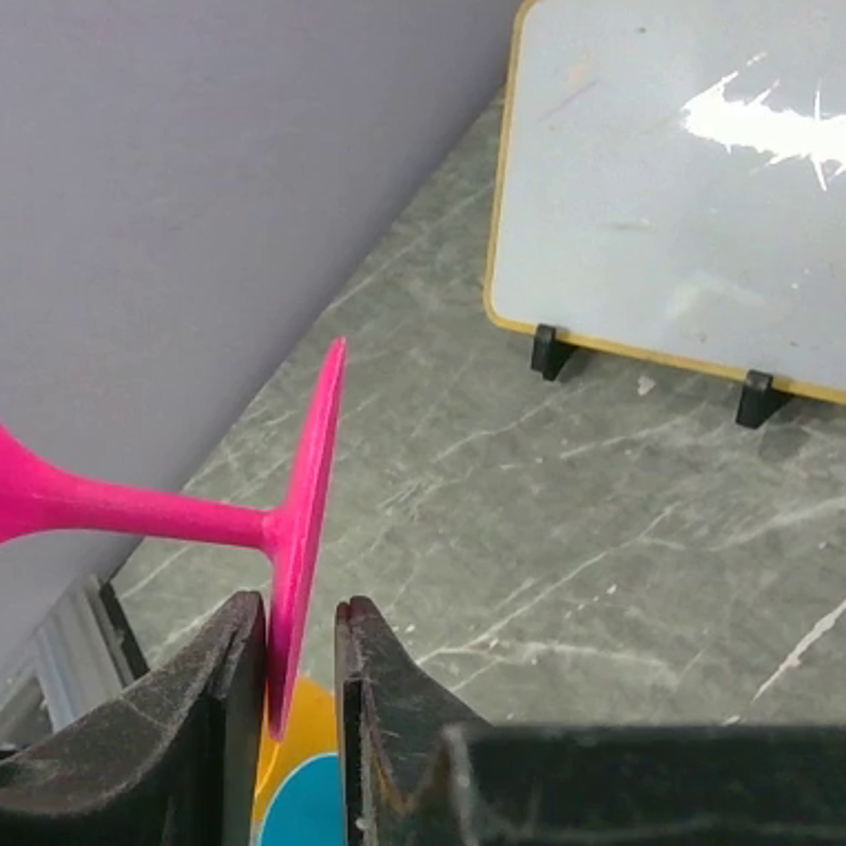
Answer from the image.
The gripper's remaining advance to be level with the whiteboard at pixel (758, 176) is 34 cm.
Taken left-right from the claw, the whiteboard is located 23 cm right.
